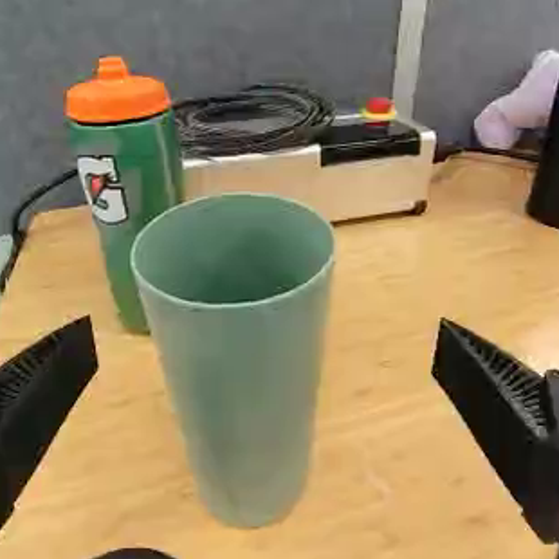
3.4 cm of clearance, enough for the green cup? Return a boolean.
False

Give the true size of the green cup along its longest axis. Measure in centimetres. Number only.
17.9

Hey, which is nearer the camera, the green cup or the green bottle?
green cup

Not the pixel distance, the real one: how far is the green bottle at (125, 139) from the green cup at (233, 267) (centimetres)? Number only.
12.4

